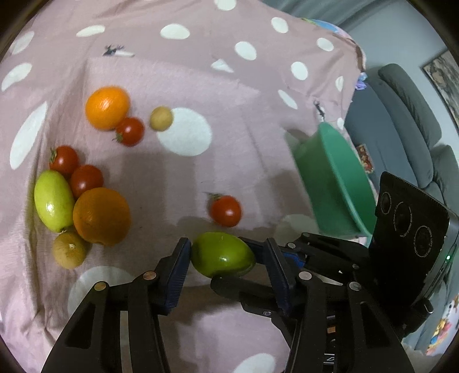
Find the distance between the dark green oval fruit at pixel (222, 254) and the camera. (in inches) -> 4.1 in
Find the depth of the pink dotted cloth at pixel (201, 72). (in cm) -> 20.5 cm
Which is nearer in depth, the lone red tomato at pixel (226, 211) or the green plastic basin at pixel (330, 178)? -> The lone red tomato
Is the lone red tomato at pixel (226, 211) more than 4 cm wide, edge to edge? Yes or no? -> No
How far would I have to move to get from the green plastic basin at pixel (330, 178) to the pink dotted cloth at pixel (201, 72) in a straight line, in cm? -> 22.3 cm
